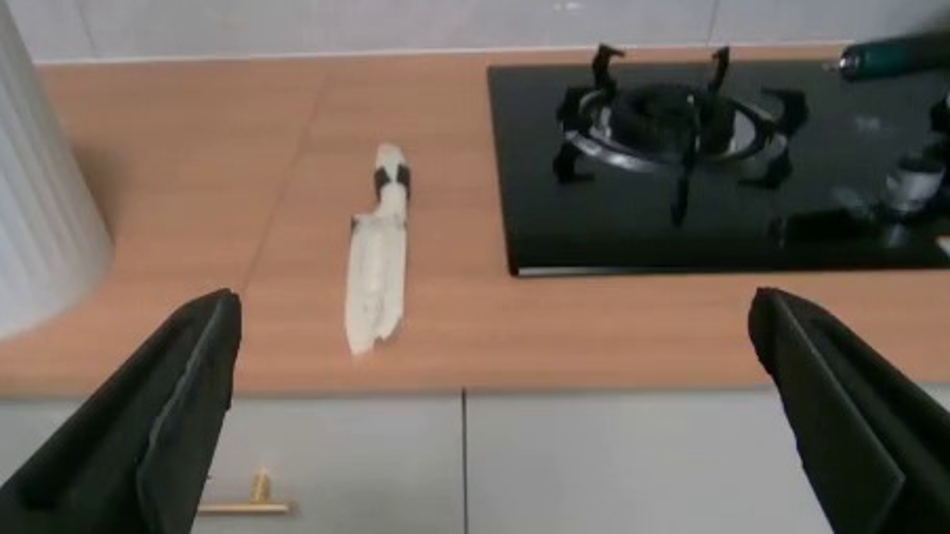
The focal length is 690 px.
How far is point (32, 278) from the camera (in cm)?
44.3
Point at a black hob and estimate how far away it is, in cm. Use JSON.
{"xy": [768, 135], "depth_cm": 63.8}
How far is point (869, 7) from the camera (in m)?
0.84
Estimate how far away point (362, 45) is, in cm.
87.6
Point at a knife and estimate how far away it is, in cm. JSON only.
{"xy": [379, 270], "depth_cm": 48.1}
